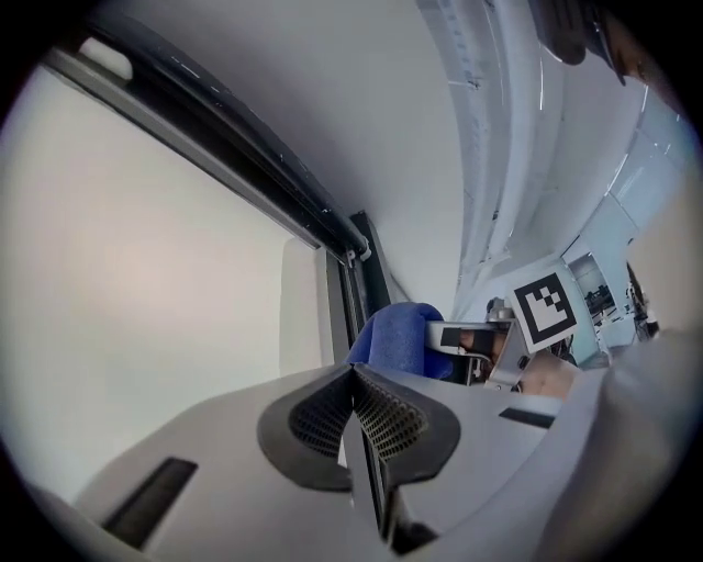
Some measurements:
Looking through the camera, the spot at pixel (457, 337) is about 14.9 centimetres away.
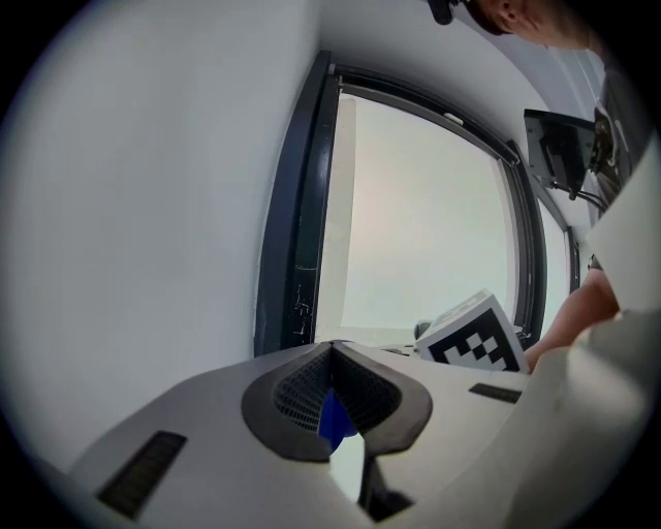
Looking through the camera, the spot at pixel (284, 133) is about 20.3 centimetres away.
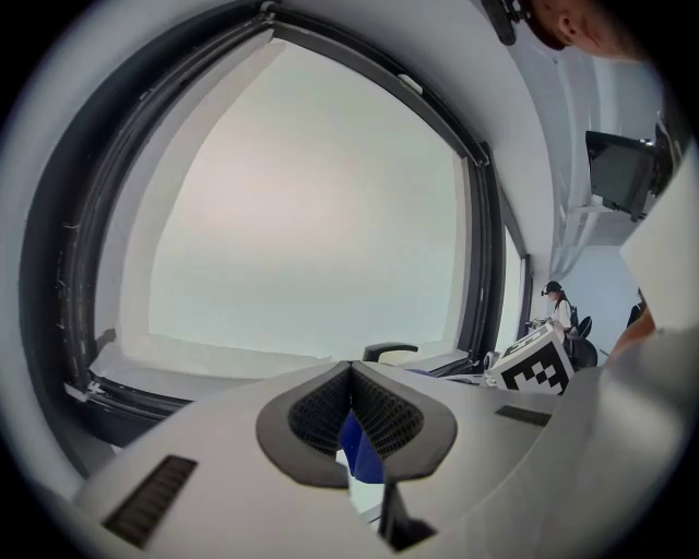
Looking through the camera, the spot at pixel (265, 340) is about 20.9 centimetres away.
